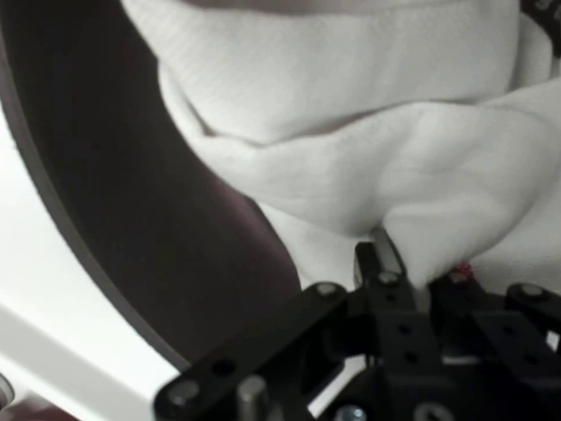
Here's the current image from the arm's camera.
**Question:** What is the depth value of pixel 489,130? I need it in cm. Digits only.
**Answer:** 13.4

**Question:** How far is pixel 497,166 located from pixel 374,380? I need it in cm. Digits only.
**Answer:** 8.4

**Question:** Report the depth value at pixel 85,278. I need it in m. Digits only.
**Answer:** 0.251

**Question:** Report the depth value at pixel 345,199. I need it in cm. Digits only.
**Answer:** 14.8

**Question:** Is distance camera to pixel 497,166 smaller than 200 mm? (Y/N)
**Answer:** Y

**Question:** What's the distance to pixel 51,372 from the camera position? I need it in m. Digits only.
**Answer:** 0.272

